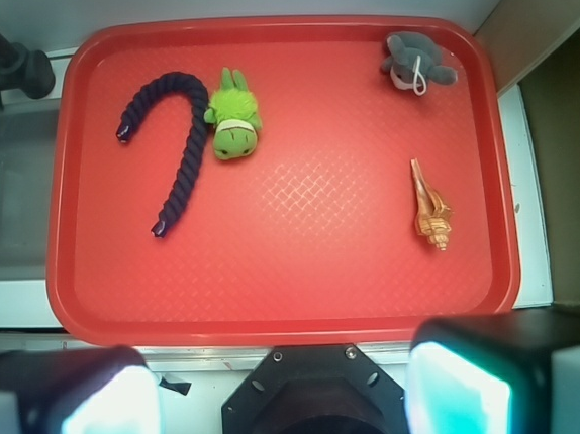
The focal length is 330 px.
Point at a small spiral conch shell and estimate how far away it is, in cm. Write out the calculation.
Position in the image: (430, 209)
Endpoints: (417, 206), (446, 204)
Apparent size = √((446 − 417)² + (206 − 204)²) = 29 px
True size ≈ 2.4 cm
Depth = focal length × true size ÷ apparent size = 330 × 2.4 ÷ 29 = 27.3 cm
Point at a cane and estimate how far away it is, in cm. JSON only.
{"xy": [192, 156], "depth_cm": 30.2}
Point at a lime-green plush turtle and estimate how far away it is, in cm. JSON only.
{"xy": [233, 128], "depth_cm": 29.3}
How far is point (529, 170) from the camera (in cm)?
31.4
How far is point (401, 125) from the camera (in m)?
0.312
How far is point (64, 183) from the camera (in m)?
0.294
